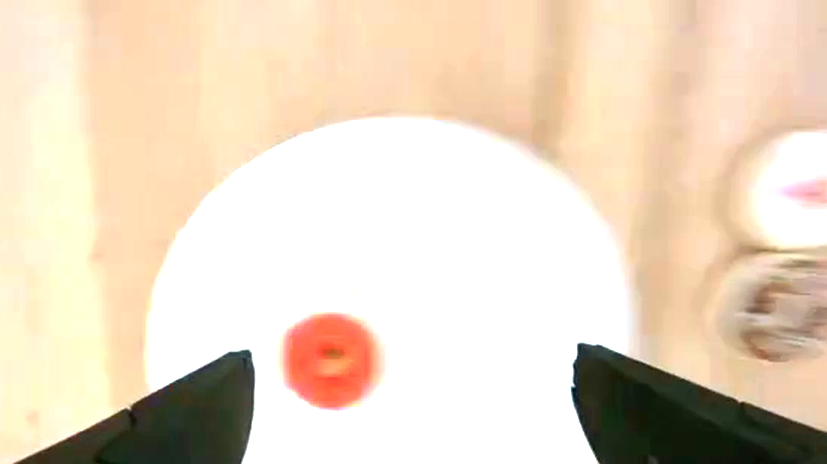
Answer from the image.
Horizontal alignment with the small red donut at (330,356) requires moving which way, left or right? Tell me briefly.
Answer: Relative to my fingers, the small red donut at (330,356) is on my left.
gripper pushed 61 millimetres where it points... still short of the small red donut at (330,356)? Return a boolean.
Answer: True
